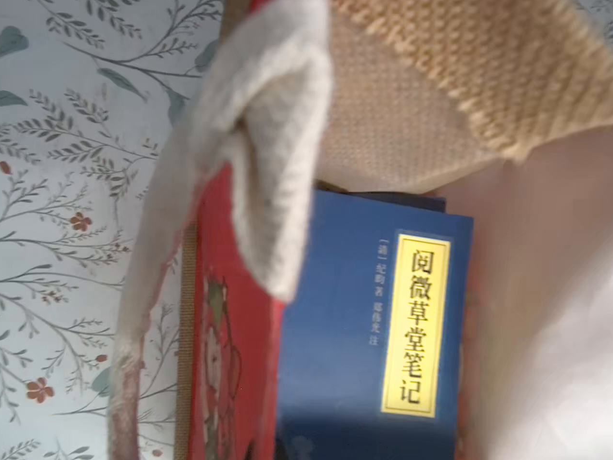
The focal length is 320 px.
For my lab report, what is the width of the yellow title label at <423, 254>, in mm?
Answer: 29 millimetres, roughly.
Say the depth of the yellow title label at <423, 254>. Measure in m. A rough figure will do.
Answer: About 0.17 metres from the camera.
